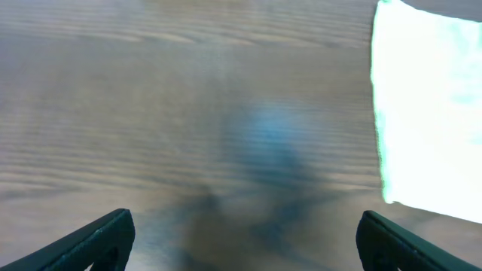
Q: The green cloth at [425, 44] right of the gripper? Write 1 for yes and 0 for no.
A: 1
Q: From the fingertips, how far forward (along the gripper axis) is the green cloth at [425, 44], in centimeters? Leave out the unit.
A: 26.7
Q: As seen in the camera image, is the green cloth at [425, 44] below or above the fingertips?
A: above
